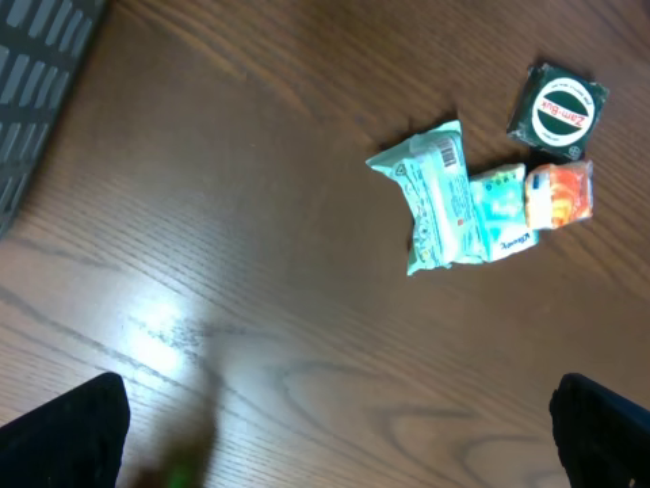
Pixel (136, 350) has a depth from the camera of 371 mm.
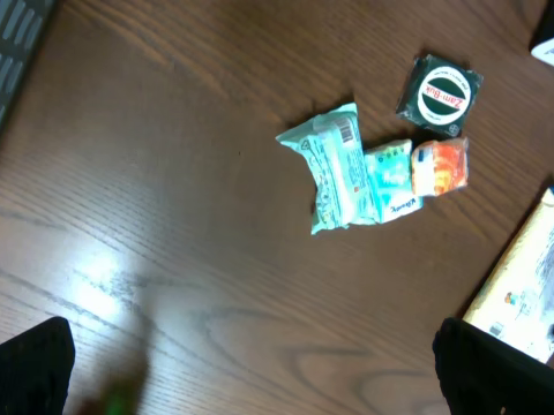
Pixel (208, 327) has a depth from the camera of 394 mm.
